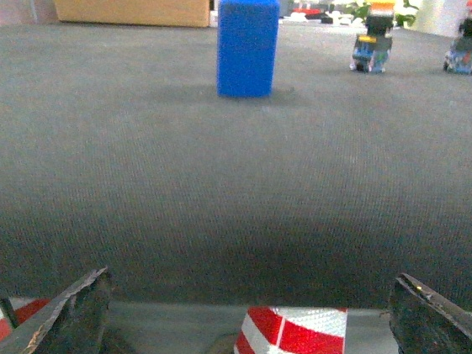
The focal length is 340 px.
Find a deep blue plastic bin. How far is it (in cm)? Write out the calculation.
Location: (246, 21)
Opposite edges: (218, 47), (274, 49)
Size in the image = sqrt((274 - 218)^2 + (49 - 47)^2) = 56 px
Actual size: about 4.7 cm
Depth = focal length * actual size / size in the image = 340 * 4.7 / 56 = 28.5 cm
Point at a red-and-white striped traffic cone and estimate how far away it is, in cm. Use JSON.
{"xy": [288, 349], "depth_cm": 62.7}
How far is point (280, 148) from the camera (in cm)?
21.2
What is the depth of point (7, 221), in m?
0.168
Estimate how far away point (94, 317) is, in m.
0.091
